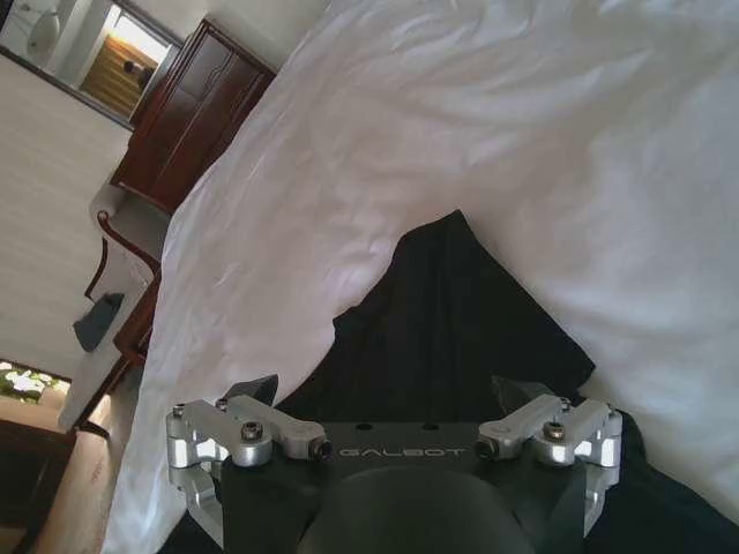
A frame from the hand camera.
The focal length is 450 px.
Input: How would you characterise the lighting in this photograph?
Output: The lighting is rather dim and soft.
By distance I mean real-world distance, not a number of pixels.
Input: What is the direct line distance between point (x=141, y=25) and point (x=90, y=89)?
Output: 0.51 metres
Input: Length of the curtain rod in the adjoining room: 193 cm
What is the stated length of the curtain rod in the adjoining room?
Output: The stated length of the curtain rod is 193 cm.
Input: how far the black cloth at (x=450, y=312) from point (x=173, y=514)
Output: 0.43 metres
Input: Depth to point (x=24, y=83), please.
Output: 2.71 metres
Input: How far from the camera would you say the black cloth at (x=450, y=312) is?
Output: 0.33 metres
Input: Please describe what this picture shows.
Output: The picture shows a robotic gripper above a black cloth lying on a white bedsheet, with wooden furniture and a mirror in the background at the left.
